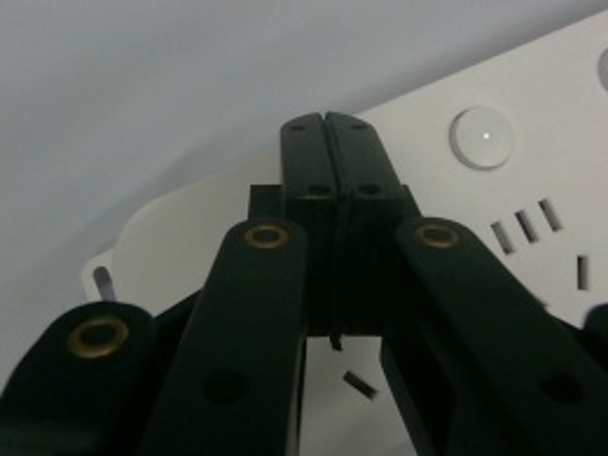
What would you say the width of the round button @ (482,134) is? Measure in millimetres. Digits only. 15
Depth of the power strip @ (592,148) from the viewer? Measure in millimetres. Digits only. 121
